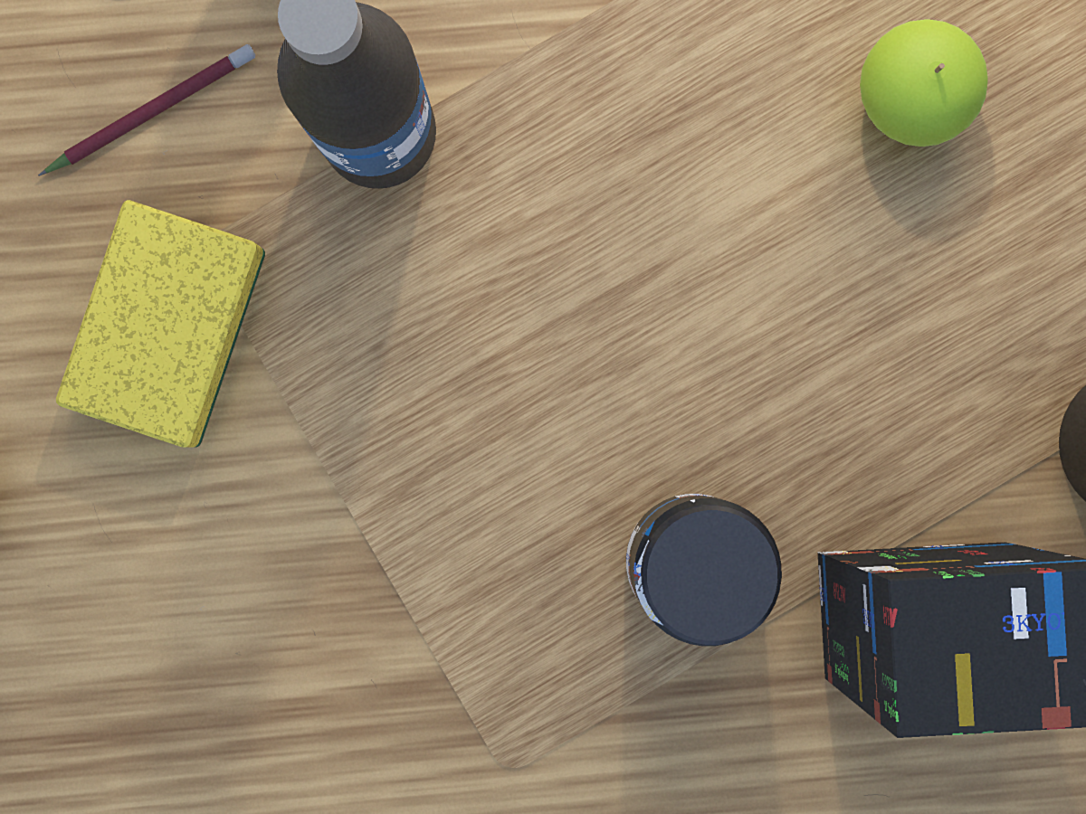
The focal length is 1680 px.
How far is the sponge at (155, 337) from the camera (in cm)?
82.8
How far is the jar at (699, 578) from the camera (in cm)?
75.4
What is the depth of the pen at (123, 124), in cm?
86.0
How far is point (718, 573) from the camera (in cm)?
75.6
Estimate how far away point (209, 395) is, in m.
0.838
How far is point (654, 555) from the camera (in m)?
0.756
